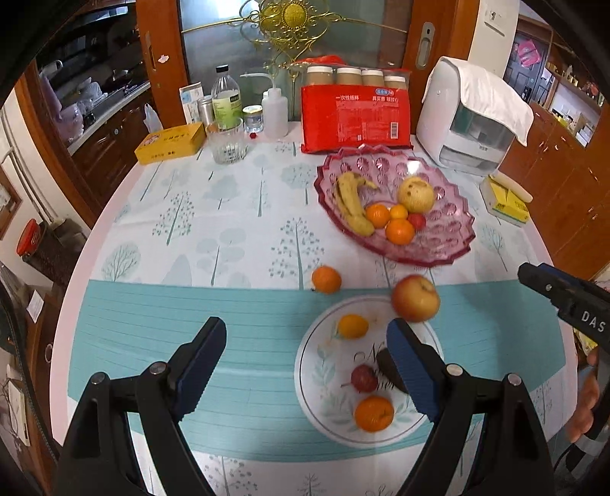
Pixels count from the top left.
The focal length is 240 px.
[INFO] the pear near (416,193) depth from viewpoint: 34.3 cm
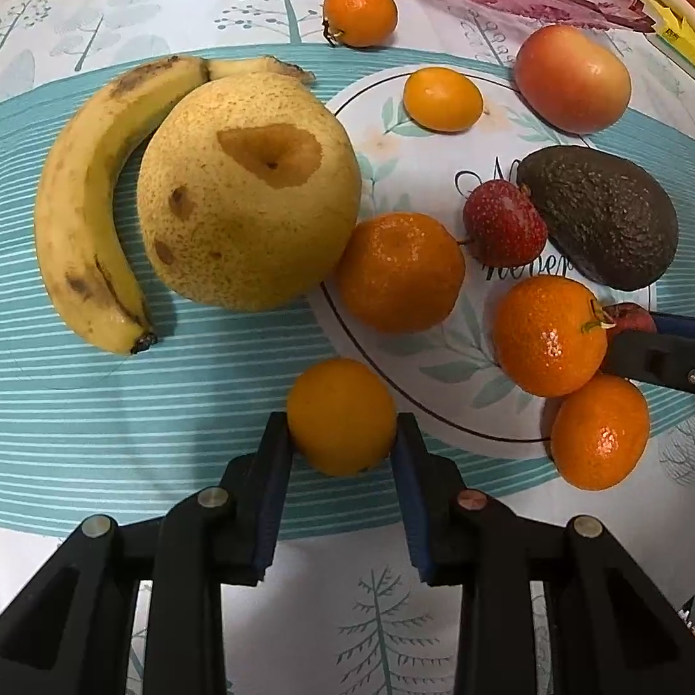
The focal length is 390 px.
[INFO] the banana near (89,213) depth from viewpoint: 11.0 cm
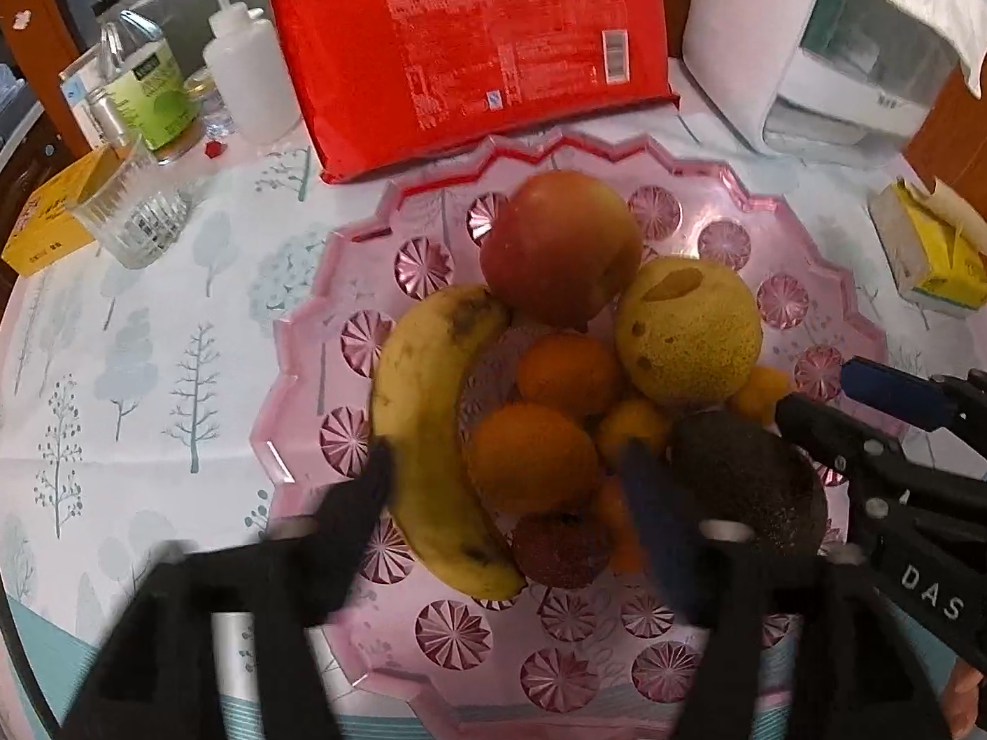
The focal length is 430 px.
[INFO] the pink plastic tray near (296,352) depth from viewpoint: 15.2 cm
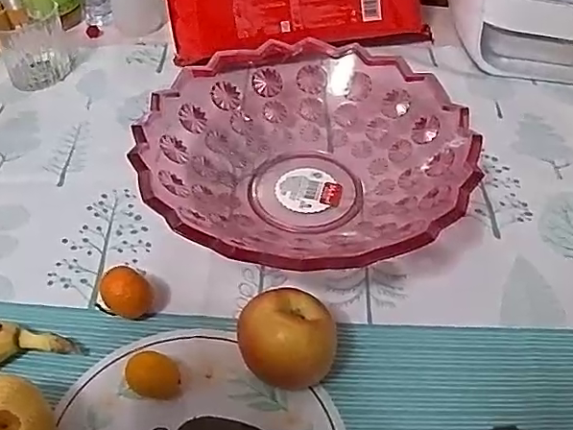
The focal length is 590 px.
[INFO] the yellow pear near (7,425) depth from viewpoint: 33.6 cm
